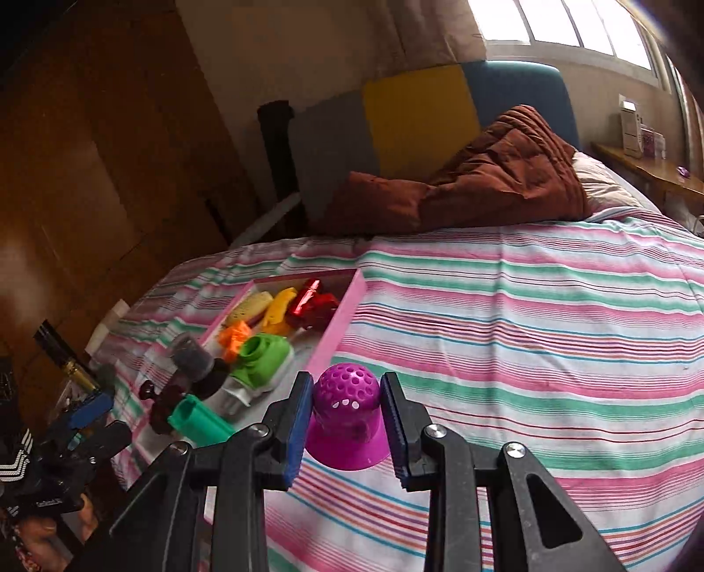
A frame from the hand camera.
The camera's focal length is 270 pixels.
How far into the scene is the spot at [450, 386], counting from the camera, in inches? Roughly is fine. 8 in
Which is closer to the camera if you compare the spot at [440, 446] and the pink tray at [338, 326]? The spot at [440, 446]
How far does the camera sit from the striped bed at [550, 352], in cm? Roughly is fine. 19 cm
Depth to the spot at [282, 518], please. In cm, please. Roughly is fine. 15 cm
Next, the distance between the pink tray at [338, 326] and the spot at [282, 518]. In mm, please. 183 mm
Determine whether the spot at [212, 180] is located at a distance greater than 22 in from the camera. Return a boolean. True
